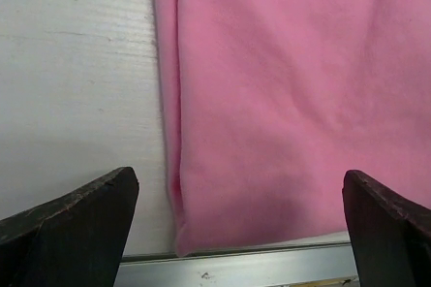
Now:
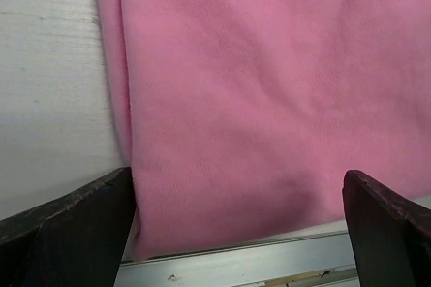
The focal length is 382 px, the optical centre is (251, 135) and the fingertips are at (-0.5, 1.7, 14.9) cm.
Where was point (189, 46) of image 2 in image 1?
[233, 65]
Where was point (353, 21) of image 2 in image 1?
[378, 47]
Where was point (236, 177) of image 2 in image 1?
[269, 182]
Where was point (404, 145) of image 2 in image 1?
[424, 161]
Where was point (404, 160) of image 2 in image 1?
[424, 175]
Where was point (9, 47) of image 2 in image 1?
[81, 63]
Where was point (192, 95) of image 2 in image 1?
[234, 108]
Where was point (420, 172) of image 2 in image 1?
out of view
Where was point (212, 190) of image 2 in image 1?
[248, 193]
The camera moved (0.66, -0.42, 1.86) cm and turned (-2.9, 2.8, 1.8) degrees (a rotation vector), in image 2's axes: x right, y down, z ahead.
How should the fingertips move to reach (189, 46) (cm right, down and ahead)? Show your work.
Match in image 1: (233, 65)
Lens distortion: small
With the camera's turn undone = (233, 65) rotated by (2.9, -2.8, -1.8) degrees = (211, 45)
Parallax in x = 211 − 189 = 22 px
Pixels from centre = 211 − 251 = -40 px
Depth = (focal length × move right − pixels from centre × move ahead) ÷ parallax = (382 × 0.66 − (-40) × 1.86) ÷ 22 = (252.12 − (-74.4)) ÷ 22 = 326.52 ÷ 22 = 14.8 cm
Right of the camera = (x − centre x) × depth ÷ focal length = (189 − 251) × 14.8 ÷ 382 = -2.4 cm
Down from the camera = (y − centre y) × depth ÷ focal length = (46 − 135) × 14.8 ÷ 382 = -3.4 cm
From the fingertips = (right, down, depth) − fingertips = (-2.4, -3.4, 14.8) − (-0.5, 1.7, 14.9) = (-1.9, -5.1, -0.1) cm
Between the fingers? no
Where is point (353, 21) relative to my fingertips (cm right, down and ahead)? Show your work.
Match in image 1: (378, 47)
Lens distortion: small
With the camera's turn undone = (378, 47) rotated by (2.9, -2.8, -1.8) degrees = (356, 24)
Parallax in x = 356 − 353 = 3 px, too small to triangulate
Depth ≈ 16.7 cm
Right of the camera = (x − centre x) × depth ÷ focal length = (353 − 251) × 16.7 ÷ 382 = 4.5 cm
Down from the camera = (y − centre y) × depth ÷ focal length = (21 − 135) × 16.7 ÷ 382 = -5.0 cm
From the fingertips = (right, down, depth) − fingertips = (4.5, -5.0, 16.7) − (-0.5, 1.7, 14.9) = (5.0, -6.7, 1.8) cm
Between the fingers? no
